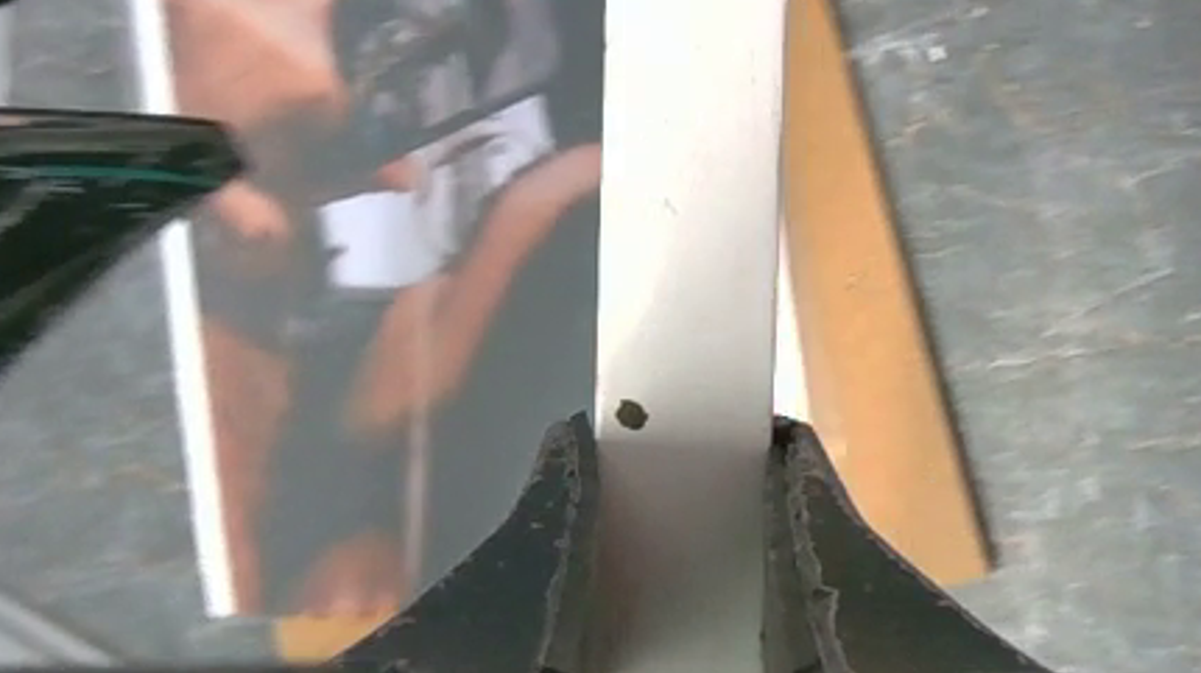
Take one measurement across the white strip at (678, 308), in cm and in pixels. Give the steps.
Real size ≈ 1.8 cm
Endpoints: (602, 306), (773, 312)
Size in the image = √((773 - 602)² + (312 - 306)²) = 171 px
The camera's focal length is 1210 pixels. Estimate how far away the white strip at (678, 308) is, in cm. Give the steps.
Depth = focal length × real size / size in the image = 1210 × 1.8 / 171 = 12.7 cm
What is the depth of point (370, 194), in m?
0.446
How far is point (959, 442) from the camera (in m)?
0.331
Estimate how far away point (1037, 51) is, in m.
0.314
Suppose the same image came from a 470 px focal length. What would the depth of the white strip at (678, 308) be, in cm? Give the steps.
Depth = focal length × real size / size in the image = 470 × 1.8 / 171 = 4.9 cm
